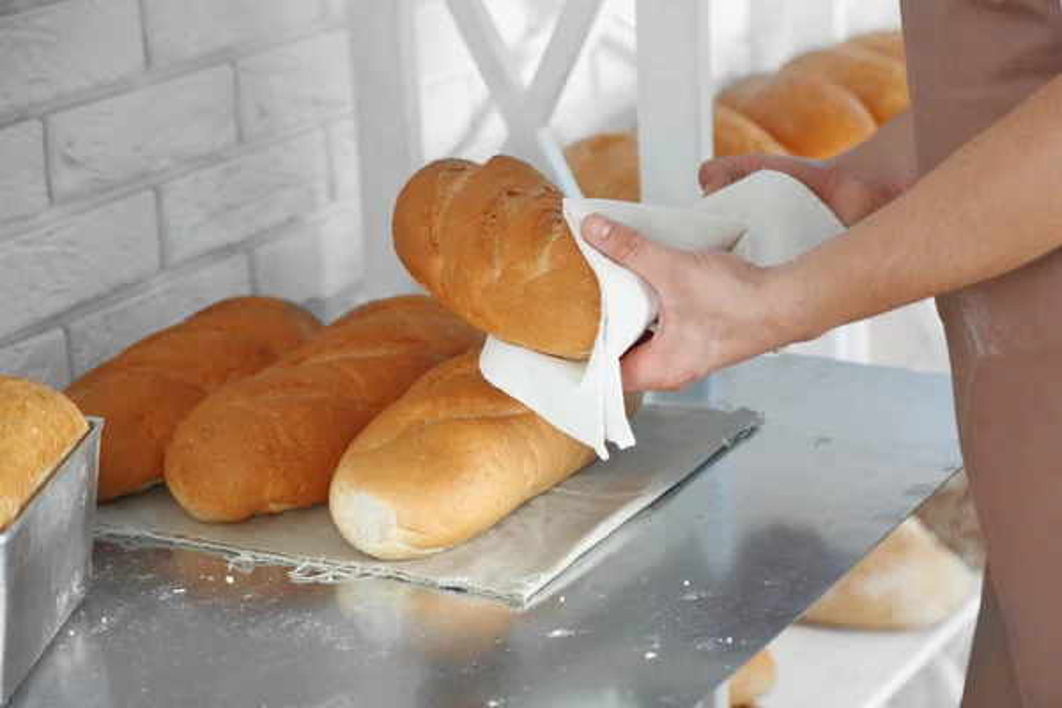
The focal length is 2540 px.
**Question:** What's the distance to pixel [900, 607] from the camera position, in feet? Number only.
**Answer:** 6.3

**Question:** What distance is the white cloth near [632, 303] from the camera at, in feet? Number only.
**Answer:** 5.5

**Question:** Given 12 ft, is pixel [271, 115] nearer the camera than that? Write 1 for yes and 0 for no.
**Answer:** 1

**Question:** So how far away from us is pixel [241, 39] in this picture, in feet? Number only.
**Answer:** 7.1

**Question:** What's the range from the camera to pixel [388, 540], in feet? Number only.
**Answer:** 5.7

